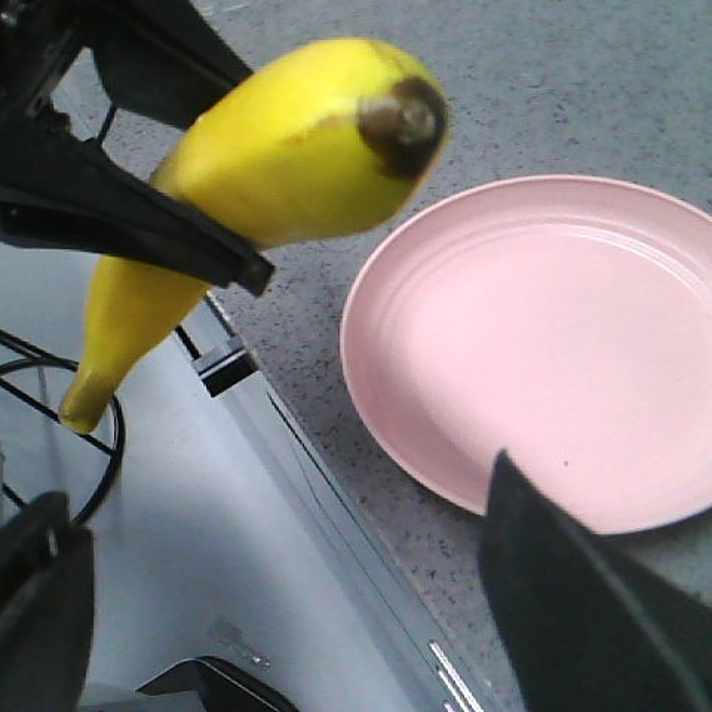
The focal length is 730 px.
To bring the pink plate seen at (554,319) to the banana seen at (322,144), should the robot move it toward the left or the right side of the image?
Left
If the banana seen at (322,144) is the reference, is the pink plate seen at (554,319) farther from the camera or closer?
Farther
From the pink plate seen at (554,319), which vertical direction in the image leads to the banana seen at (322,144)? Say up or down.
Up
